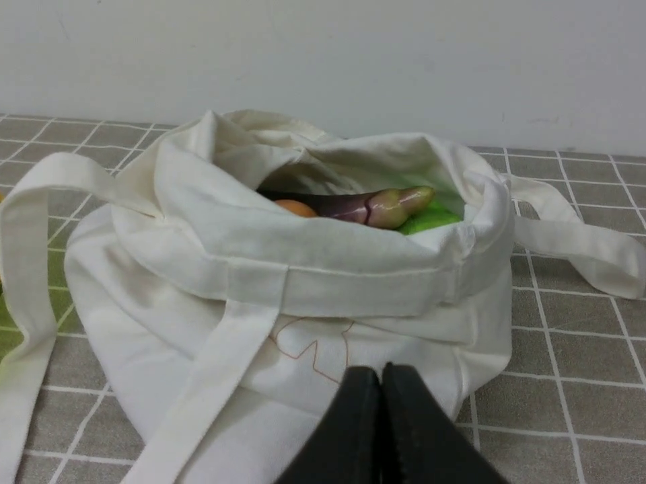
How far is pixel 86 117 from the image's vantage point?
571 millimetres

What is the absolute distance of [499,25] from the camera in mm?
461

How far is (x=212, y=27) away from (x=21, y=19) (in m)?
0.160

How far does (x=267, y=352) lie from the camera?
0.840 ft

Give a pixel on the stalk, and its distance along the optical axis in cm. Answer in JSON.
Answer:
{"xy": [362, 203], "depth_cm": 36.0}

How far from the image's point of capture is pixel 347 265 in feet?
0.799

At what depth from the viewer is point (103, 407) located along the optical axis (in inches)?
11.93

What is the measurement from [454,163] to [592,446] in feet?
0.823

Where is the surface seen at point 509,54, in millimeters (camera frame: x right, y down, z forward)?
(146, -147, 475)

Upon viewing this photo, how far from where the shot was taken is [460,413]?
296 mm

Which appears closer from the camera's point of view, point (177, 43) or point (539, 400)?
point (539, 400)

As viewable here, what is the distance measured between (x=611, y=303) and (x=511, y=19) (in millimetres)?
228

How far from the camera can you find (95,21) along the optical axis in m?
0.507

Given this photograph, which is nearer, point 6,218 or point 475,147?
point 6,218

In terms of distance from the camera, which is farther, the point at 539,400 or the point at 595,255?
the point at 595,255

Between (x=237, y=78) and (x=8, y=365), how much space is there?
11.82 inches

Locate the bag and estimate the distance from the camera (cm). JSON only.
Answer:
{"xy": [295, 269], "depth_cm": 24.5}

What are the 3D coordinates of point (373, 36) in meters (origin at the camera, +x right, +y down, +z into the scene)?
(0.040, -0.162, 0.481)

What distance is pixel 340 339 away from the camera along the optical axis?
26.4 centimetres
